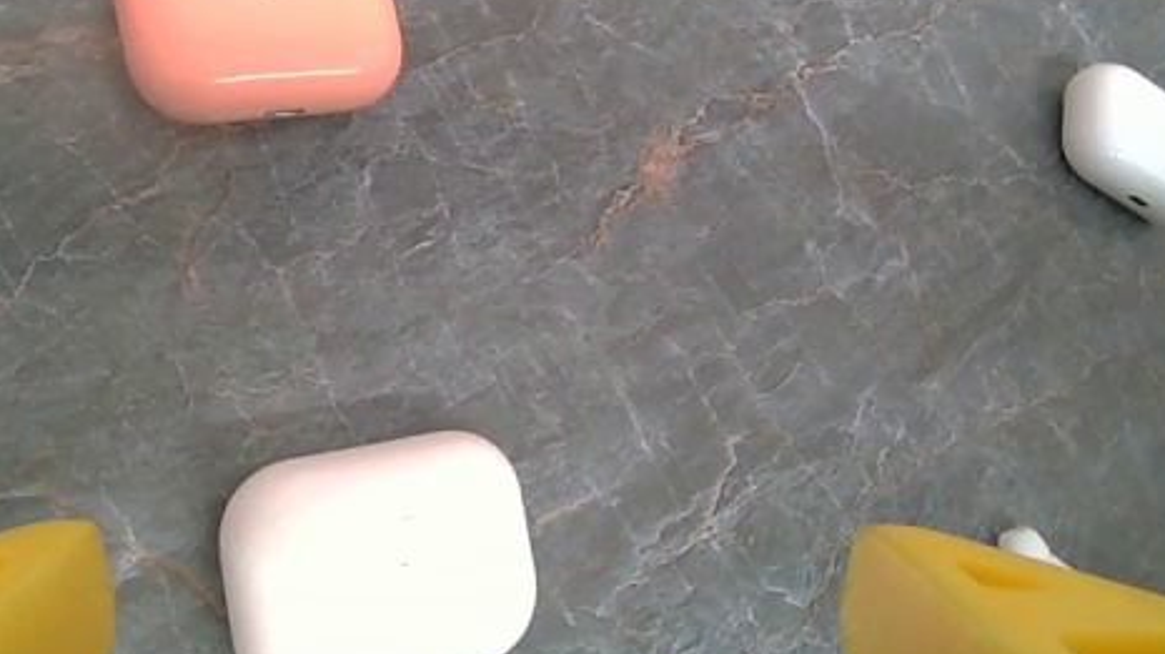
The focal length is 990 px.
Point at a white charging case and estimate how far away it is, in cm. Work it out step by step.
Location: (379, 570)
Edge pixels: (227, 601), (530, 544)
Size in the image = sqrt((530 - 227)^2 + (601 - 544)^2) = 308 px
Physical size ≈ 5.8 cm
Distance from the camera = focal length * physical size / size in the image = 990 * 5.8 / 308 = 18.6 cm
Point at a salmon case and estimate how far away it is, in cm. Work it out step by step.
Location: (256, 18)
Edge pixels: (117, 23), (397, 16)
Size in the image = sqrt((397 - 117)^2 + (23 - 16)^2) = 280 px
Physical size ≈ 5.9 cm
Distance from the camera = focal length * physical size / size in the image = 990 * 5.9 / 280 = 20.9 cm
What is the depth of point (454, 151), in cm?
23.5
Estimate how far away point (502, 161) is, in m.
0.24
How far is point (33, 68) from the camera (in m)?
0.20
